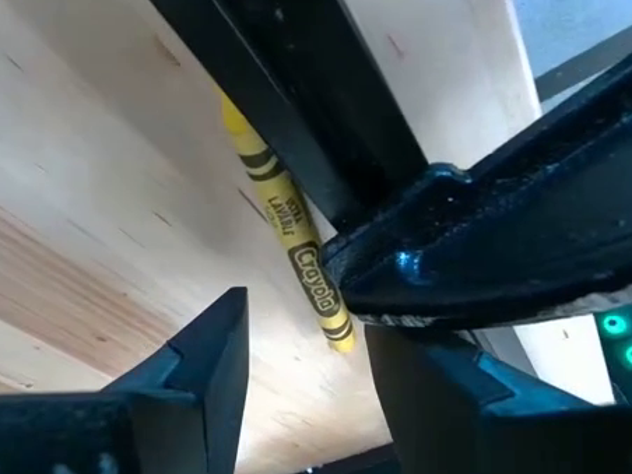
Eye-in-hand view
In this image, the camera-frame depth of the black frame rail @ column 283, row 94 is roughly 7 cm.
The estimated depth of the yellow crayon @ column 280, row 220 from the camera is 10 cm.
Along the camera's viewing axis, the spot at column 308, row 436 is 19 cm out.
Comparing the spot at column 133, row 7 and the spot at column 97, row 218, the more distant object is the spot at column 97, row 218.
